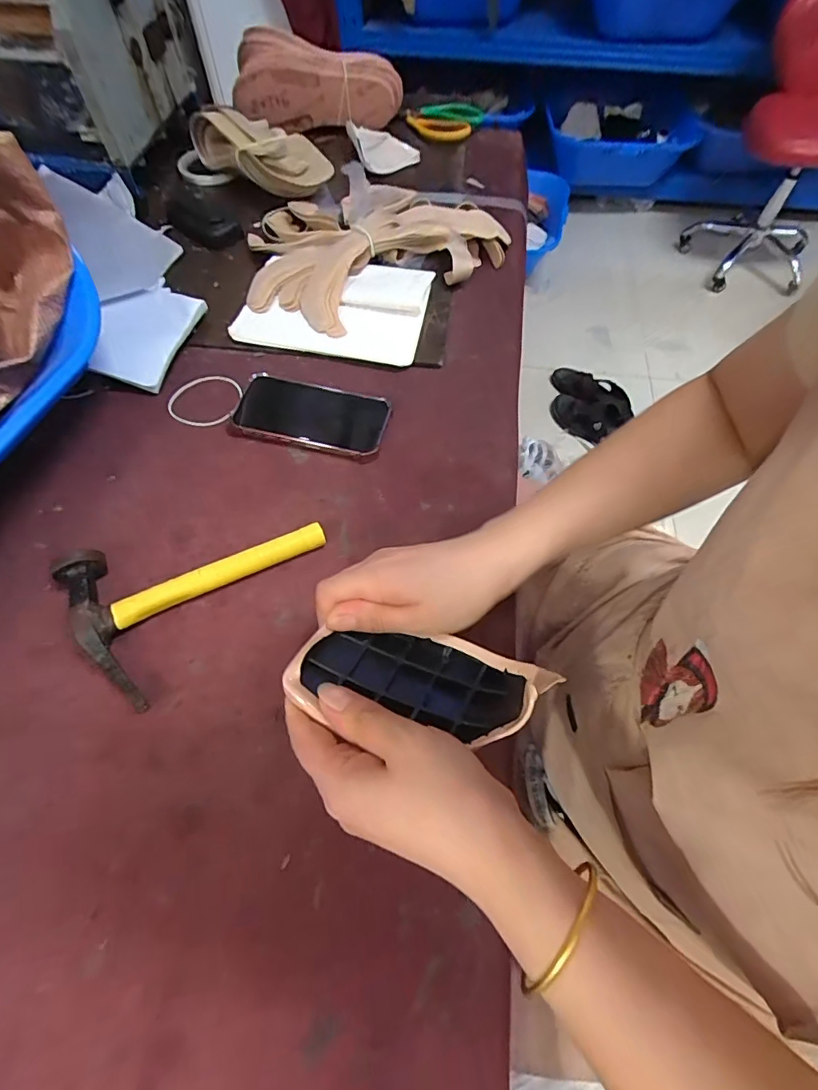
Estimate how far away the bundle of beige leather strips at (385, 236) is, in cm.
59.9
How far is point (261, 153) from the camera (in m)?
0.628
